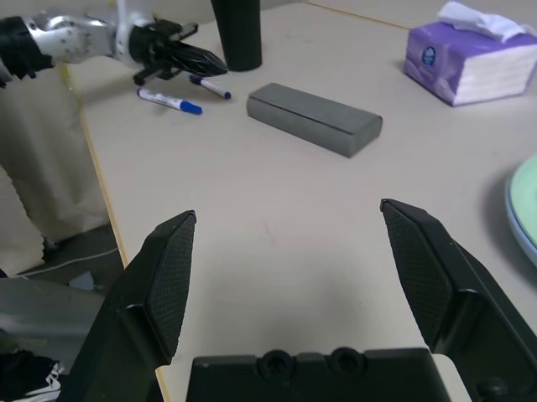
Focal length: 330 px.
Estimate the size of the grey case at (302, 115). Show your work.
True size ≈ 15.8 cm
Edges: (248, 98), (373, 139)
Apparent size = √((373 − 248)² + (139 − 98)²) = 132 px
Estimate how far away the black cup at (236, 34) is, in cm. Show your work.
True size ≈ 6.4 cm
Edges: (219, 35), (260, 34)
Apparent size = √((260 − 219)² + (35 − 34)²) = 41 px
Depth = focal length × true size ÷ apparent size = 330 × 6.4 ÷ 41 = 51.5 cm
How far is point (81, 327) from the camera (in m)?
0.328
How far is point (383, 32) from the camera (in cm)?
62.8
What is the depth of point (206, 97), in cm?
47.9
